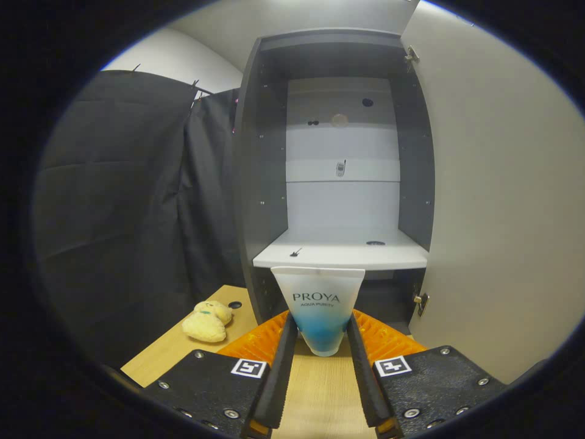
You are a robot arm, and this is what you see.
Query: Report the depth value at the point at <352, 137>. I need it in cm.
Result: around 53.2 centimeters
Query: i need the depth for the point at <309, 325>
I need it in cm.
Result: around 11.4 centimeters
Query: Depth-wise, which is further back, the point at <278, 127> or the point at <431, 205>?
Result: the point at <278, 127>
